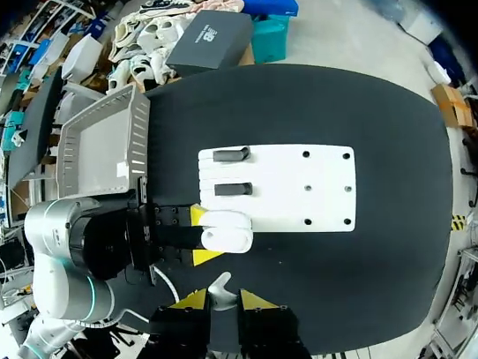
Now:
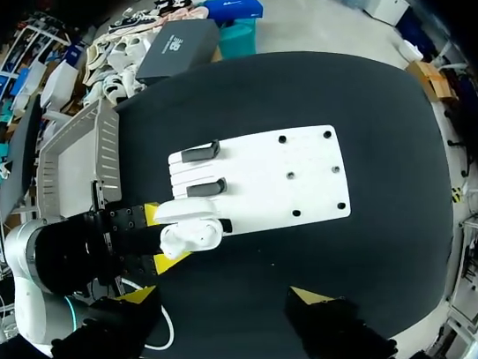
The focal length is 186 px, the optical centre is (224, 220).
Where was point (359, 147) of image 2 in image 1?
[373, 171]
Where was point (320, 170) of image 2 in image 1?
[334, 187]
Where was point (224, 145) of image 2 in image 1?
[253, 151]
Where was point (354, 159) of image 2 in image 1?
[366, 181]
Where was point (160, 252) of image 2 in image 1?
[199, 248]
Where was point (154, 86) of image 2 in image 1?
[187, 79]
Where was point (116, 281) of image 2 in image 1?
[150, 268]
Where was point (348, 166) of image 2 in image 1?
[360, 187]
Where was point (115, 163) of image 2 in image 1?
[143, 149]
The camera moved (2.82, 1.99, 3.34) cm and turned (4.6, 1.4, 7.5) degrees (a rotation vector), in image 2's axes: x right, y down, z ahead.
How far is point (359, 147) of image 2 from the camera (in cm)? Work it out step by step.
Same point in image 1: (373, 171)
Lens distortion: too large to triangulate
Depth ~ 24.8 cm
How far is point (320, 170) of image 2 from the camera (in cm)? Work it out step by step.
Same point in image 1: (334, 187)
Lens distortion: too large to triangulate
Depth ~ 26.4 cm
